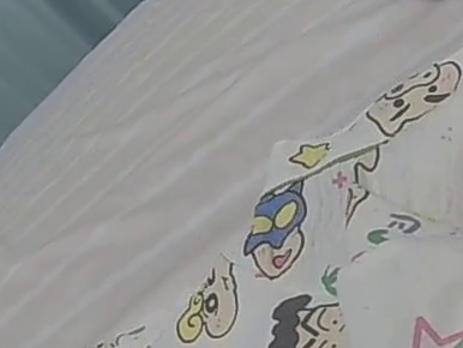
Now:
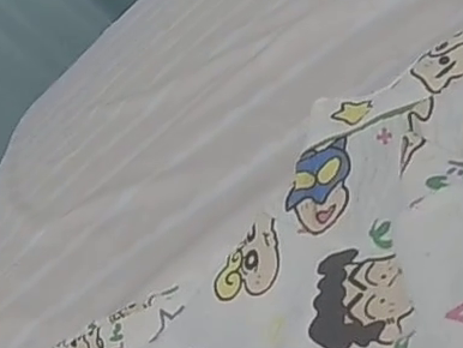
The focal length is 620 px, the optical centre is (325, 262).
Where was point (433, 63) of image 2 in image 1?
[388, 105]
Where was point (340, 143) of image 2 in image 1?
[297, 187]
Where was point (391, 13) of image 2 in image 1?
[352, 53]
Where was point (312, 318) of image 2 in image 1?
out of view
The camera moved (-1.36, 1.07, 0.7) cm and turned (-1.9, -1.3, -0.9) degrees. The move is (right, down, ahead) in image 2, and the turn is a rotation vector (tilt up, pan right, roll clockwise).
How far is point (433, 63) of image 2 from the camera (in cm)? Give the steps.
In image 1: (388, 105)
Lens distortion: too large to triangulate
Depth ≈ 30.0 cm
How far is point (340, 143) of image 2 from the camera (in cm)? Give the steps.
In image 1: (297, 187)
Lens distortion: small
With the camera's turn undone = (297, 187) rotated by (1.9, 1.3, 0.9) degrees = (312, 166)
Parallax in x = 312 − 340 = -28 px
Pixels from centre = 312 − 325 = -13 px
Depth = (focal length × move right − pixels from centre × move ahead) / parallax = (620 × (-1.36) − (-13) × 0.7) / (-28) = (-843.2 − (-9.1)) / (-28) = -834.1 / (-28) = 29.8 cm
